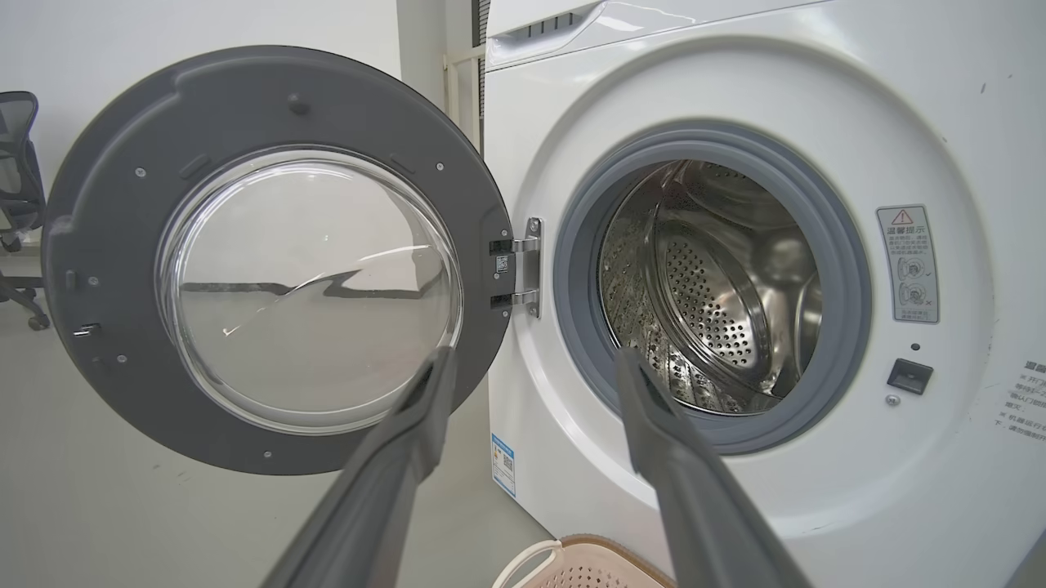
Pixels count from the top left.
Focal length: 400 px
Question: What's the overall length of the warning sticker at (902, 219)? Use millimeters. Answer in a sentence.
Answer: Judging from the image, the warning sticker at (902, 219) is about 85 mm long.

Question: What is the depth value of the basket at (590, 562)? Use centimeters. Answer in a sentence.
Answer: Seen from the camera, the basket at (590, 562) lies at a depth of 56.0 cm.

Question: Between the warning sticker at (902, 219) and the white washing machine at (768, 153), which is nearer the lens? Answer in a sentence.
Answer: From the camera's viewpoint, the closer of the white washing machine at (768, 153) and the warning sticker at (902, 219) is the warning sticker.

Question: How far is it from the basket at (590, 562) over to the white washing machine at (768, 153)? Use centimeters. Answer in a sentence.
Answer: A string stretched from the basket at (590, 562) to the white washing machine at (768, 153) would measure 54.0 cm.

